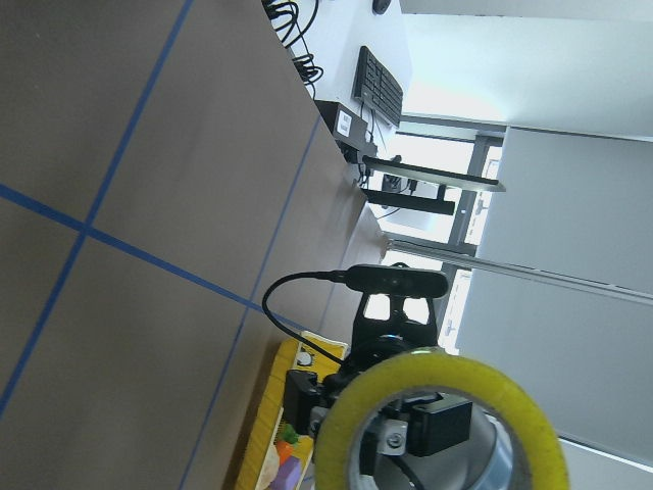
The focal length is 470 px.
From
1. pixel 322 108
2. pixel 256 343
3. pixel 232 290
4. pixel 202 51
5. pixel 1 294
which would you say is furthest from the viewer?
pixel 322 108

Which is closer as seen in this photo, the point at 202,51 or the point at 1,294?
the point at 1,294

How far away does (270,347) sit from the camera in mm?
959

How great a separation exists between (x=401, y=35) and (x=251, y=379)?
48.50 inches

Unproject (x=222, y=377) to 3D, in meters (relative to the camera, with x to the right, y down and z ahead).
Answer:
(-0.177, 0.223, 0.810)

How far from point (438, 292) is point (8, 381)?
1.328ft

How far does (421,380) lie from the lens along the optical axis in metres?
0.225

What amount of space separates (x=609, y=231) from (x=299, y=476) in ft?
6.600

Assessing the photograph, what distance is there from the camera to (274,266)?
900 mm

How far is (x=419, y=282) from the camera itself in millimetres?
386

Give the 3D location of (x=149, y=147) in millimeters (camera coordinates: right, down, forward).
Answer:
(-204, -115, 547)

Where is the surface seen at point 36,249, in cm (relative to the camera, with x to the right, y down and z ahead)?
(-27.3, 0.2, 44.4)

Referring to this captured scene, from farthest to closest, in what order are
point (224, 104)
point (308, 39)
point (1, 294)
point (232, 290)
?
point (308, 39) > point (232, 290) > point (224, 104) > point (1, 294)

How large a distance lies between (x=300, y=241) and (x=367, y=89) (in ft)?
1.963

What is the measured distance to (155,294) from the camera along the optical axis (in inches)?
23.94

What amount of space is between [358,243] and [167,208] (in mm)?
792

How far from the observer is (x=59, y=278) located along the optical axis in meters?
0.473

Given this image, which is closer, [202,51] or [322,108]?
[202,51]

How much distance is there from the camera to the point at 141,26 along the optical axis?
500mm

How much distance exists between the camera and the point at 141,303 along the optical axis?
0.588 m

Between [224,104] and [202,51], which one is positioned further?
[224,104]

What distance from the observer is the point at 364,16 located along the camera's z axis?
1.260m

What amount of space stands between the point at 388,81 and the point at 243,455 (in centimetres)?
114.4
